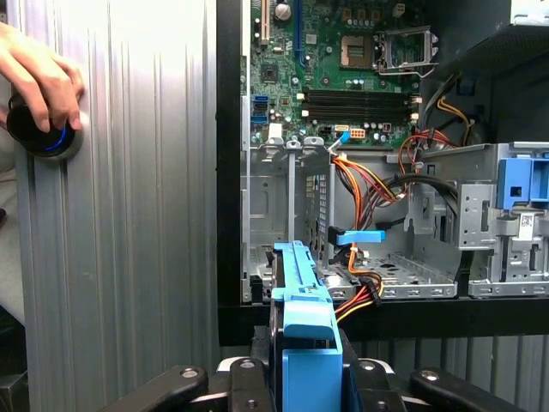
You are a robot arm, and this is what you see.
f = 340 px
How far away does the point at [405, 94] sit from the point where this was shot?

It's about 0.433 m away.

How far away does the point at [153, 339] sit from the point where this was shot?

It's about 0.458 m away.

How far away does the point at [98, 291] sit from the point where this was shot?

It's about 0.446 m away.

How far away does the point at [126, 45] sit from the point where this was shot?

It's about 0.424 m away.

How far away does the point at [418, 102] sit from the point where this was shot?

It's about 0.424 m away.

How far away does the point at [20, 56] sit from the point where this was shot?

It's about 0.348 m away.

